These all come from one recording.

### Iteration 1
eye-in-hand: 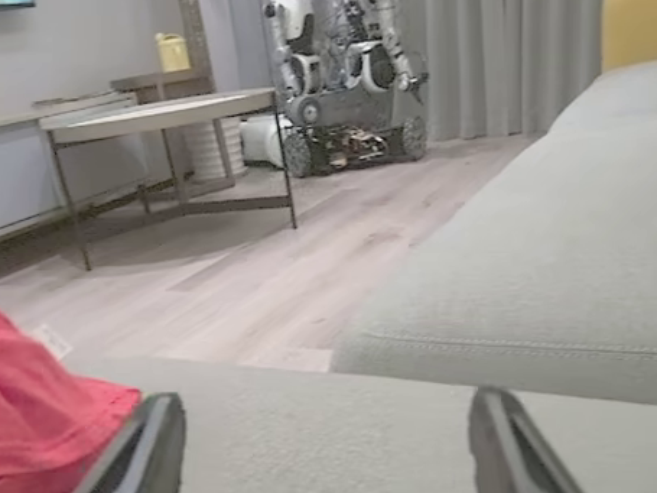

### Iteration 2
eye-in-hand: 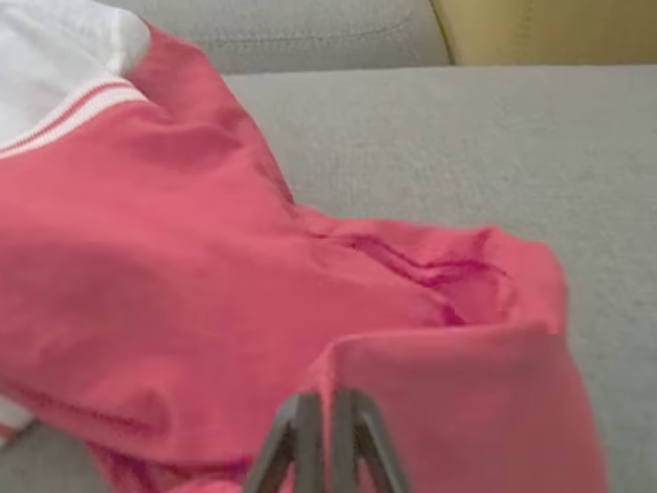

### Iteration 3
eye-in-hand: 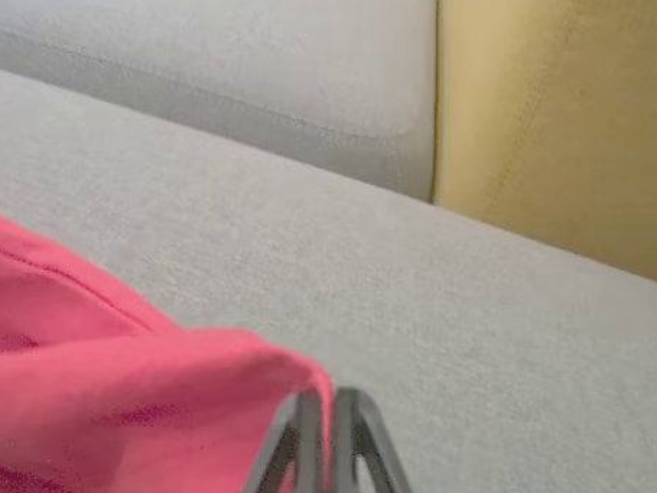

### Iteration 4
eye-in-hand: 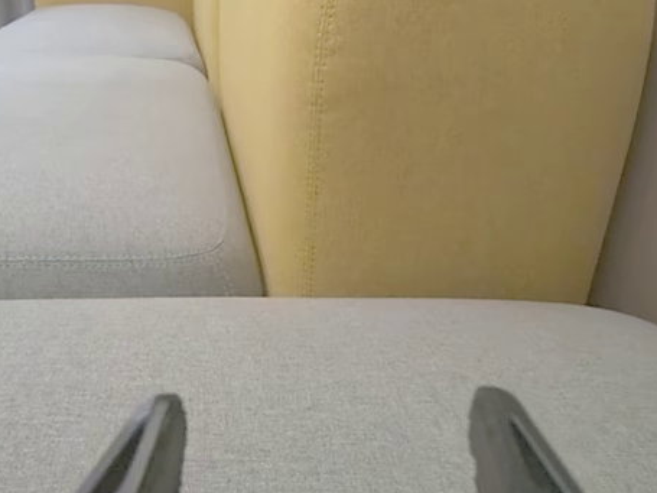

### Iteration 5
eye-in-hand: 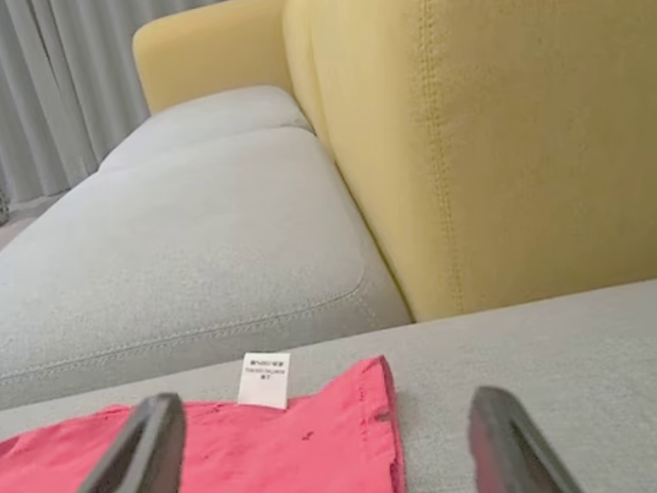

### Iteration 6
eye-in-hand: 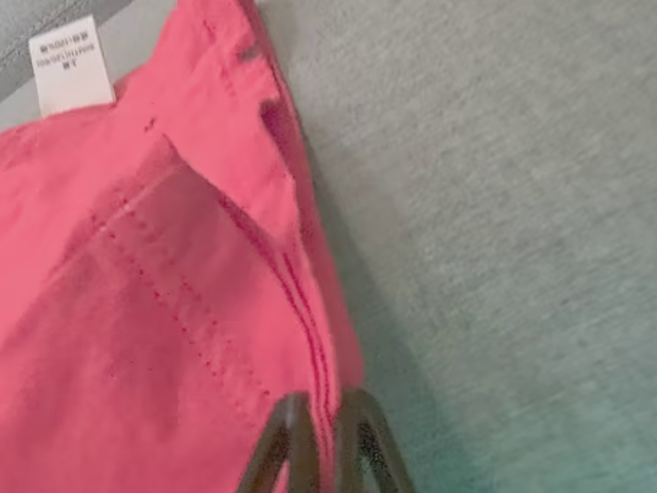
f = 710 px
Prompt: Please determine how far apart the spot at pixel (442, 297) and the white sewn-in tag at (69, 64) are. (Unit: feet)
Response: 0.6

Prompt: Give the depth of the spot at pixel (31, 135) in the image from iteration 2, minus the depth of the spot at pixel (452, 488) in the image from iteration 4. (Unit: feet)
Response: -0.3

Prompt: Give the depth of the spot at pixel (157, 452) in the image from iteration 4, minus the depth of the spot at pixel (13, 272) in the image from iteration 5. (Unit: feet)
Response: -2.5

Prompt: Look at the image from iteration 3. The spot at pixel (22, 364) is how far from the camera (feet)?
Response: 0.4

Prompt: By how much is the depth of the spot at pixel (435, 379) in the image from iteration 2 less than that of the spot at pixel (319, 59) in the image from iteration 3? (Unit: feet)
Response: 1.8

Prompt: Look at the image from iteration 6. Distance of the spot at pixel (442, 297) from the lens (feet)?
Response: 0.5

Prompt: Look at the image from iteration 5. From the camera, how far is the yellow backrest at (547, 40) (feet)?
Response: 1.8

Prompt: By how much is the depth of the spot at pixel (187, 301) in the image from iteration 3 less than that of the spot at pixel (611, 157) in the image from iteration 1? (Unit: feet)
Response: 2.6

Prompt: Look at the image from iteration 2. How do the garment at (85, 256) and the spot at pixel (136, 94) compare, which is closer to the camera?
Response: garment at (85, 256)

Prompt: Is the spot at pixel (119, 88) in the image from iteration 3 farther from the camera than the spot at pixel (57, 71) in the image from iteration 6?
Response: yes

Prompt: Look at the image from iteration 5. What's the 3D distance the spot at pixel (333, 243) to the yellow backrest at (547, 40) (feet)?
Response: 1.0

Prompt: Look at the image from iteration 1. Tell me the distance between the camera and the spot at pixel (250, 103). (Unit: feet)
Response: 7.7

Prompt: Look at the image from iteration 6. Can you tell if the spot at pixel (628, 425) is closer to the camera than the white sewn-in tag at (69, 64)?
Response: yes

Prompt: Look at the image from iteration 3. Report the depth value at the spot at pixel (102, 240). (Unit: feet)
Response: 0.9

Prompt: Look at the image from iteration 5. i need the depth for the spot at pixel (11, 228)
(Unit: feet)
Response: 10.5

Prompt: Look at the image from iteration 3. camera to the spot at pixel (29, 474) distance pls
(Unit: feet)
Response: 0.4

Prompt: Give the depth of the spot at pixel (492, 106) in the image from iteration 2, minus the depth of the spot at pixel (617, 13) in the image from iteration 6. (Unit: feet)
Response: 0.6

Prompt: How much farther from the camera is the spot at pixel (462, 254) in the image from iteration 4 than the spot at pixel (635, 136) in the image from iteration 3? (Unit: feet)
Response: 0.4

